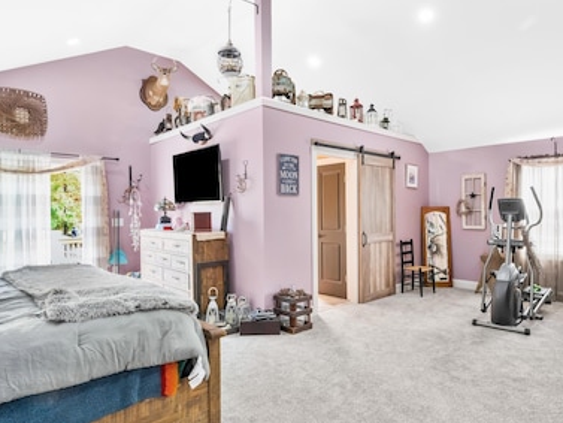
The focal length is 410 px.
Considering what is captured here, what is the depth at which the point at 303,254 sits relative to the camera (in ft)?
14.8

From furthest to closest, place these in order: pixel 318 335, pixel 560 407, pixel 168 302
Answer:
pixel 318 335 > pixel 560 407 > pixel 168 302

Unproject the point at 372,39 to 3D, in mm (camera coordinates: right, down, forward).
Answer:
(1051, -1983, 4739)

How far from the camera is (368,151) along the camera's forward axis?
532 cm

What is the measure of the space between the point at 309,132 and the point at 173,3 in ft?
6.72

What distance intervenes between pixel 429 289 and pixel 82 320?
537 cm

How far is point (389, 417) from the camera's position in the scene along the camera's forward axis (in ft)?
7.58

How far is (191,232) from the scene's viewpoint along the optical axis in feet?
14.7

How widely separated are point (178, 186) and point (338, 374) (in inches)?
128

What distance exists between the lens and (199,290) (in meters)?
4.23

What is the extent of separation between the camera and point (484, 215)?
6.02 meters

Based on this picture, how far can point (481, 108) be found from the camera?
17.2ft

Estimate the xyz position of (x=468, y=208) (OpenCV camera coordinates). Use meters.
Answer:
(2.78, -0.04, 6.11)

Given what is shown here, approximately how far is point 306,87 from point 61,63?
128 inches

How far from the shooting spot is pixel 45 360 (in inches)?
58.5

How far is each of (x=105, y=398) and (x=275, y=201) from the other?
9.17ft

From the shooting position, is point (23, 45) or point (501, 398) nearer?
point (501, 398)

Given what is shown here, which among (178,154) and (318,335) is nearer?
(318,335)

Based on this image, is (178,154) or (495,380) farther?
(178,154)

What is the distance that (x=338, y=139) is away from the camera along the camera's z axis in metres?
4.96

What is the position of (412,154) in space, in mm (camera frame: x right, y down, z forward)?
(1996, -862, 6225)

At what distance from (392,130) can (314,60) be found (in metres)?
1.48

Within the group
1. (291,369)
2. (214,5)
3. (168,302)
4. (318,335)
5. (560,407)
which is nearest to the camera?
(168,302)
